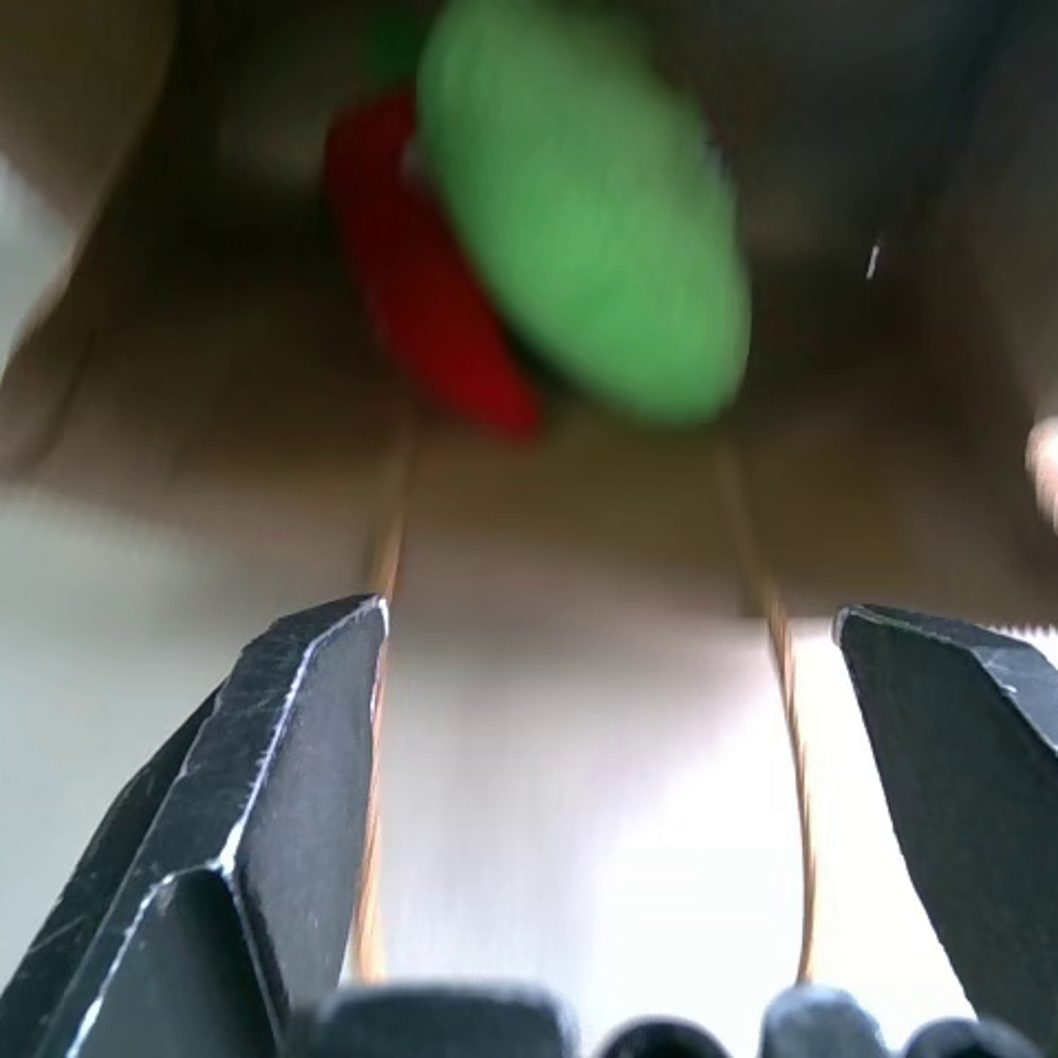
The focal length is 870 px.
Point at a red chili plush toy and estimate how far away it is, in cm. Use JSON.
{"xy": [428, 307], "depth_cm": 16.3}
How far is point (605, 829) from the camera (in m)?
0.15
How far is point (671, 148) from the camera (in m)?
0.16
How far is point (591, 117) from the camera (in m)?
0.15
